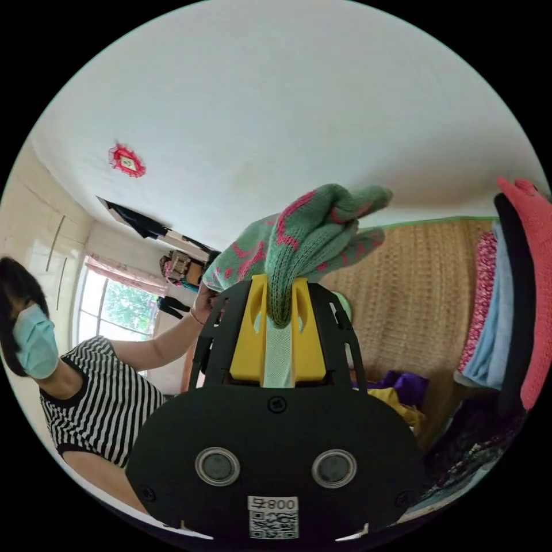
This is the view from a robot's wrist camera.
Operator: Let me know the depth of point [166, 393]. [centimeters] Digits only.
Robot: 298
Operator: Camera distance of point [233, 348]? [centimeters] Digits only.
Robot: 7
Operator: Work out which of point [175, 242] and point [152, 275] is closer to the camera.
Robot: point [175, 242]
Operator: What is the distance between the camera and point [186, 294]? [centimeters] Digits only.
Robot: 332
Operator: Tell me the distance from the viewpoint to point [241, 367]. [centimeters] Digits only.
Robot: 6
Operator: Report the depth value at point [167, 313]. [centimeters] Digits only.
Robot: 304
